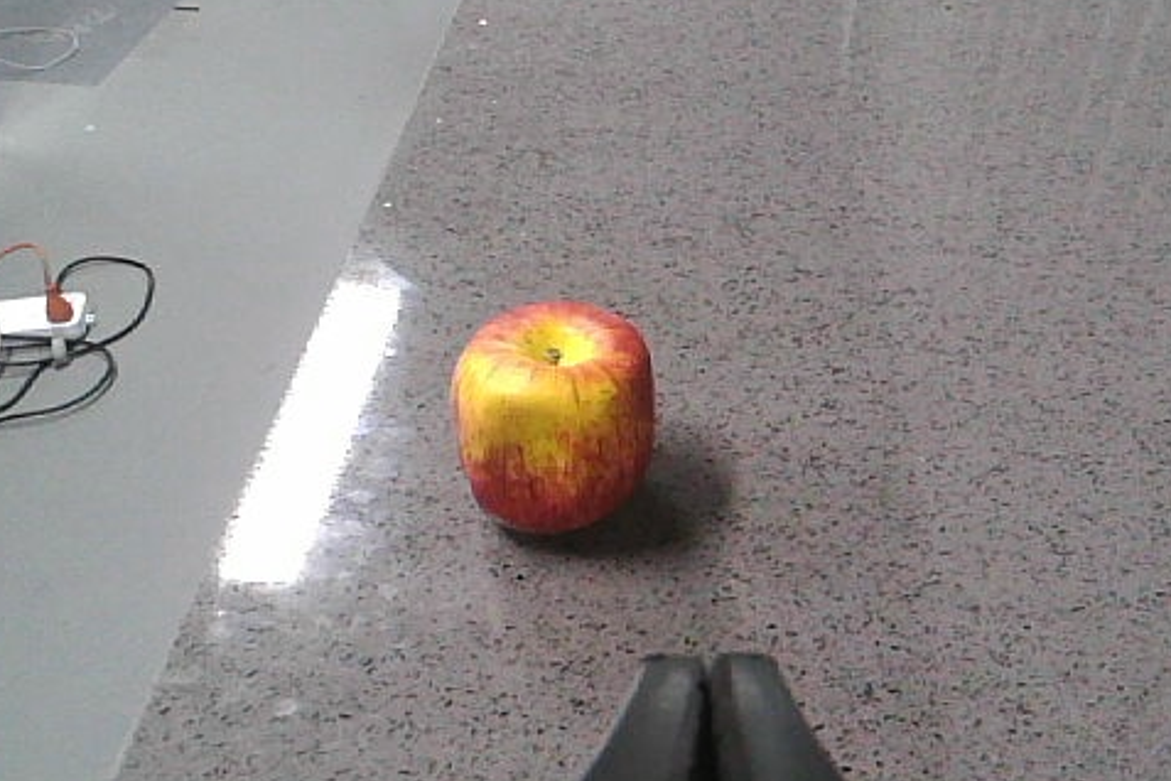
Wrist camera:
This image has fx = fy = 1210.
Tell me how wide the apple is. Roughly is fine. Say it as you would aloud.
sixty-four millimetres
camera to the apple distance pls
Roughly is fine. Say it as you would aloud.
three hundred seventy-seven millimetres
